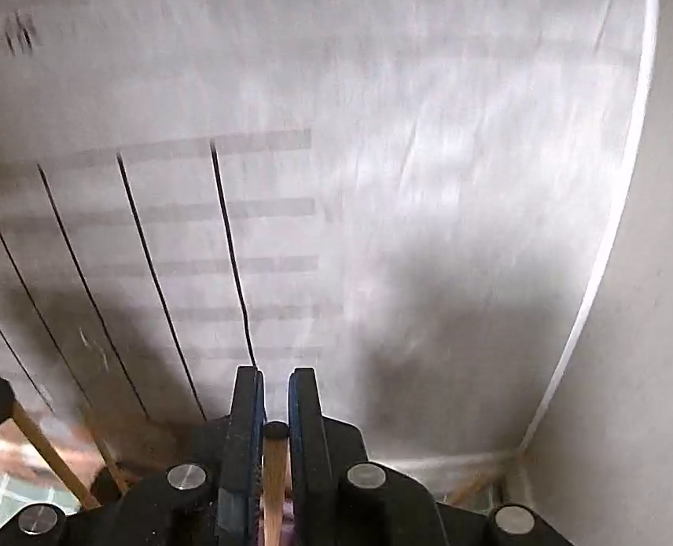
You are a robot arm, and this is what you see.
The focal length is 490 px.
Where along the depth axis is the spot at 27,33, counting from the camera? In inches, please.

Roughly 5.6 inches from the viewpoint.

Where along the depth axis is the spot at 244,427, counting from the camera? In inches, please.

Roughly 3.7 inches from the viewpoint.

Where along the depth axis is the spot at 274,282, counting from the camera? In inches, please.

Roughly 9.0 inches from the viewpoint.

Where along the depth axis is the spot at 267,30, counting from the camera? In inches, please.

Roughly 6.1 inches from the viewpoint.

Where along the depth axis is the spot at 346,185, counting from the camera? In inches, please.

Roughly 7.7 inches from the viewpoint.

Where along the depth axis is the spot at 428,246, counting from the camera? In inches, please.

Roughly 8.6 inches from the viewpoint.

